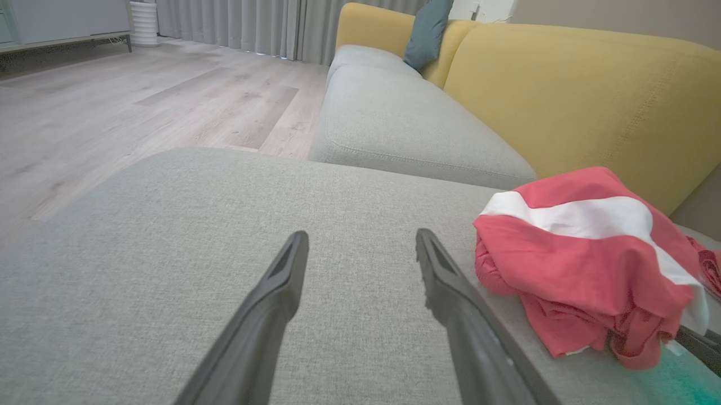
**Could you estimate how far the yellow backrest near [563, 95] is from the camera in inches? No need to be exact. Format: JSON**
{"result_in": 27}

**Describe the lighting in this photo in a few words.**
Soft, even indoor lighting

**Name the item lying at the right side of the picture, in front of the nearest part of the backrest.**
A red and white garment

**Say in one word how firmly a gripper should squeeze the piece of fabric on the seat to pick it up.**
Gently

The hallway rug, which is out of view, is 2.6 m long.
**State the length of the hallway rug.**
The hallway rug is 2.6 m long.

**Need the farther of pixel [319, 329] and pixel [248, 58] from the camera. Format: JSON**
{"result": "pixel [248, 58]"}

